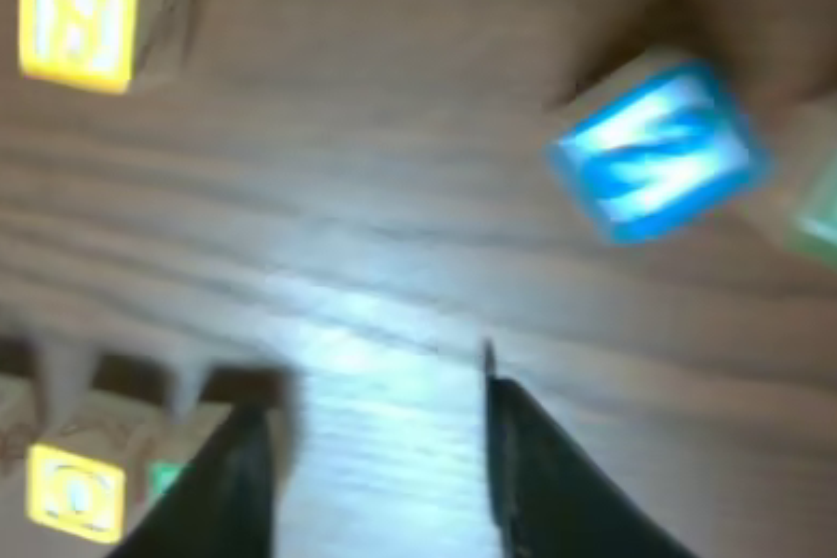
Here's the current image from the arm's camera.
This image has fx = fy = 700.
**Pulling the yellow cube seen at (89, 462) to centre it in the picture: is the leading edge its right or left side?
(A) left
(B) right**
B

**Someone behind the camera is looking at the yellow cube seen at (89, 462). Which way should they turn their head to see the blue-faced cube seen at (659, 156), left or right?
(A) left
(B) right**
B

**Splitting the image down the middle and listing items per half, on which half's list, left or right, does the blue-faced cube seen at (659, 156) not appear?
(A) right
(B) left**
B

